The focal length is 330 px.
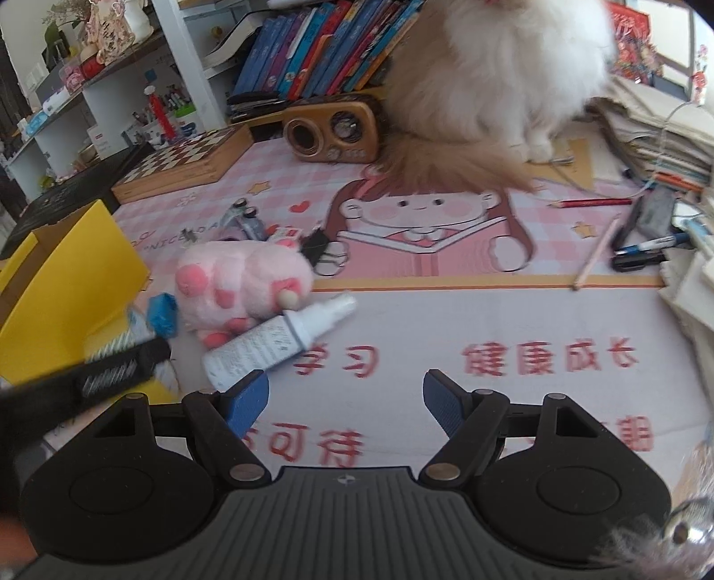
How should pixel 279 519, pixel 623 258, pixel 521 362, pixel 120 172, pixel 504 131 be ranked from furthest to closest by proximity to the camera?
pixel 120 172, pixel 504 131, pixel 623 258, pixel 521 362, pixel 279 519

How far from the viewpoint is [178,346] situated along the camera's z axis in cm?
27.8

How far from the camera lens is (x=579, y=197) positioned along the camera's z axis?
0.293 m

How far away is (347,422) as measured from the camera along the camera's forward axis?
0.671 feet

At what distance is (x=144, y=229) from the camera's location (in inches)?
18.08

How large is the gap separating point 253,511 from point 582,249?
1.052ft

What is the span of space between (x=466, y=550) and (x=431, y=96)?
0.392m

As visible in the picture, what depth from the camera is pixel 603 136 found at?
346 mm

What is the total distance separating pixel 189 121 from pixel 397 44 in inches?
19.04

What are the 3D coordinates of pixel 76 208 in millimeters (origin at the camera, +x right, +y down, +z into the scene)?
(-646, -212, 586)

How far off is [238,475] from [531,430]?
7.7 cm

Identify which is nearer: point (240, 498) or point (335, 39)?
point (240, 498)

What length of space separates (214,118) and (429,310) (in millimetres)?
575

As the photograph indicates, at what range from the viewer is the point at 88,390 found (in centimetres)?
10.3

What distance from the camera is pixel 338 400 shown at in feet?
0.710

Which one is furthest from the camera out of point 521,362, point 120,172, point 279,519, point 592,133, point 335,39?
point 120,172

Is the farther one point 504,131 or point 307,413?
point 504,131

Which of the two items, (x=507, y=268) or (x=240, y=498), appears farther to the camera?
(x=507, y=268)

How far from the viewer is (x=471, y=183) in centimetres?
33.6

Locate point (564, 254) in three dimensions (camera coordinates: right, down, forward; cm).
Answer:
(19.7, -3.8, 25.1)

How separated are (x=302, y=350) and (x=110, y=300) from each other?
240 millimetres

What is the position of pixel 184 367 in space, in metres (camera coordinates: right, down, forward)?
(-0.138, 0.062, 0.261)

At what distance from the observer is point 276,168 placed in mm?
472
